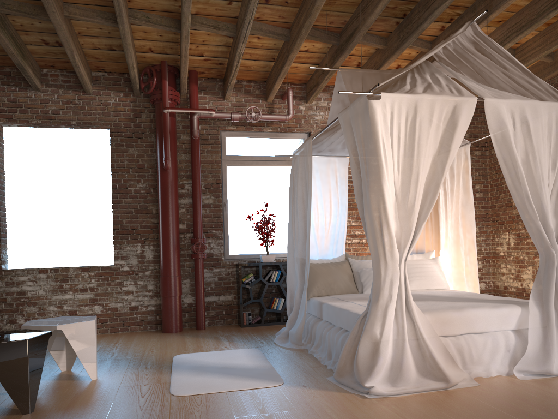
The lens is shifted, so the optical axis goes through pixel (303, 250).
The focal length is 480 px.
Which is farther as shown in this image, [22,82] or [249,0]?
[22,82]

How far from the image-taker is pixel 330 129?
5.00m

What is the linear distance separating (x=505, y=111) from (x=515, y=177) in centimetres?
51

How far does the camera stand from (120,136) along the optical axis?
6250 millimetres

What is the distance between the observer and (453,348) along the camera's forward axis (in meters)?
3.64

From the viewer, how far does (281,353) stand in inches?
184

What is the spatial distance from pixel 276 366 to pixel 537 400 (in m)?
2.06

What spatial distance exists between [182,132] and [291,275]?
8.43ft

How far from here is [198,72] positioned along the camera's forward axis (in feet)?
20.8

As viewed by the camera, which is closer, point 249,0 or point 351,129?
point 351,129

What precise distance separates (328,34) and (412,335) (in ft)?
11.9

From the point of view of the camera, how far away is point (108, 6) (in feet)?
15.5

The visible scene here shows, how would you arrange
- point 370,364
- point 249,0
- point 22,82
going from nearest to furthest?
point 370,364, point 249,0, point 22,82

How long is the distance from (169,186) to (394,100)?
3589 mm

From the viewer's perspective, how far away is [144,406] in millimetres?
3197

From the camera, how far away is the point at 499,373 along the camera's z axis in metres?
3.65

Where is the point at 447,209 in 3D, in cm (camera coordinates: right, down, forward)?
(174, -50, 579)

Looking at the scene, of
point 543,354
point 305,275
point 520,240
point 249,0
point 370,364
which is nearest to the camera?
point 370,364

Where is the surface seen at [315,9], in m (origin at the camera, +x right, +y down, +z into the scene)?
(0.10, -2.24, 4.45)

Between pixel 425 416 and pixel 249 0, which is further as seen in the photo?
pixel 249 0

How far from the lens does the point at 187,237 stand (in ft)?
21.2

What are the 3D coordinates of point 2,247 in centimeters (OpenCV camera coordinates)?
(-372, -5, 595)

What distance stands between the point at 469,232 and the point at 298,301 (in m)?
2.05
